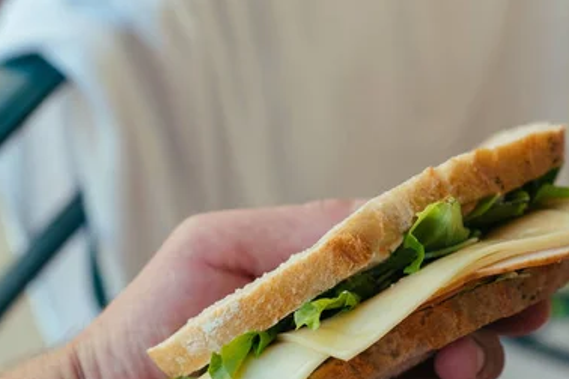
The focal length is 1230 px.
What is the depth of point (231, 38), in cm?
39.9
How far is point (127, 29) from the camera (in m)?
0.365
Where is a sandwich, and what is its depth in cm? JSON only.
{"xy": [381, 295], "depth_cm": 30.1}
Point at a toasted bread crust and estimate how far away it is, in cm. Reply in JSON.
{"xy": [362, 242], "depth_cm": 29.4}
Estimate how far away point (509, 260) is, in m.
0.304
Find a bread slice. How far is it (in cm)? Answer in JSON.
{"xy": [396, 355], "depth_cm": 30.4}
